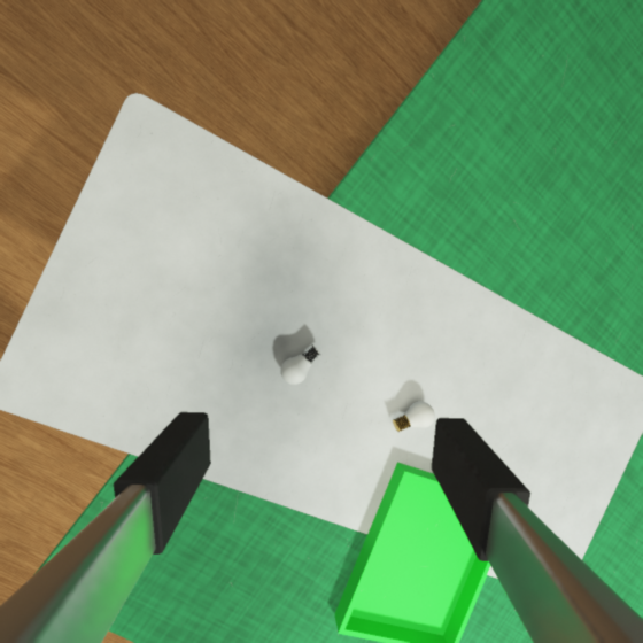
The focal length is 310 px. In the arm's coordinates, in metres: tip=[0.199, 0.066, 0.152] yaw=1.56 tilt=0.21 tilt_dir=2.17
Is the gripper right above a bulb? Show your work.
Bulb: pixel (299, 366)
Spot straight below the gripper: (286, 345)
Gap right in the picture: about 0.010 m
Gap up in the picture: about -0.016 m
Picture right, in the arm's axes = (cos(yaw), sin(yaw)) = (cos(1.56), sin(1.56)) = (0.011, 1.000)
Picture up, in the arm's axes = (-sin(yaw), cos(yaw)) = (-1.000, 0.011)
Move = gap right * picture right + gap up * picture up = 0.010 * (0.011, 1.000) + (-0.016) * (-1.000, 0.011) = (0.016, 0.010) m
Goal = tip + move = (0.199, 0.066) + (0.016, 0.010) = (0.215, 0.076) m
Distance to move = sqrt(0.016^2 + 0.010^2) = 0.019 m
Lined up (within 0.02 m)? 0.019 < 0.02, so yes
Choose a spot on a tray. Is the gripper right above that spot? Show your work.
Tray: pixel (412, 568)
Spot straight below the gripper: (286, 345)
Gap right in the picture: about 0.144 m
Gap up in the picture: about -0.252 m
Picture right, in the arm's axes = (cos(yaw), sin(yaw)) = (cos(1.56), sin(1.56)) = (0.011, 1.000)
Picture up, in the arm's axes = (-sin(yaw), cos(yaw)) = (-1.000, 0.011)
Move = gap right * picture right + gap up * picture up = 0.144 * (0.011, 1.000) + (-0.252) * (-1.000, 0.011) = (0.254, 0.141) m
Goal = tip + move = (0.199, 0.066) + (0.254, 0.141) = (0.453, 0.207) m
Distance to move = sqrt(0.254^2 + 0.141^2) = 0.291 m
Lined up (within 0.02 m)? 0.291 >= 0.02, so no
